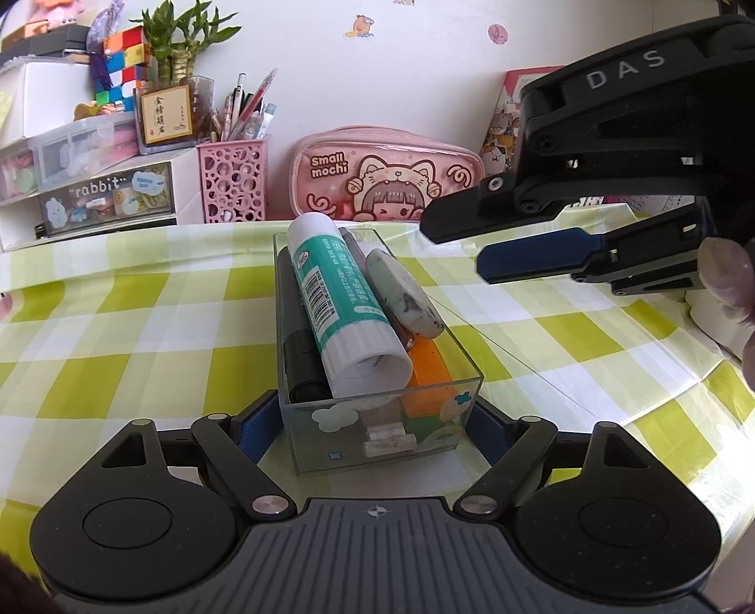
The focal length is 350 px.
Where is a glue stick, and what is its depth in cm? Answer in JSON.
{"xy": [365, 359], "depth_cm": 11.3}
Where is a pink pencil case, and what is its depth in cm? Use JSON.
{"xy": [360, 173], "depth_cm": 34.4}
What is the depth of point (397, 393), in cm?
11.7
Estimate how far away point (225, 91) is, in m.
0.329
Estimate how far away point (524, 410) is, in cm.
17.2
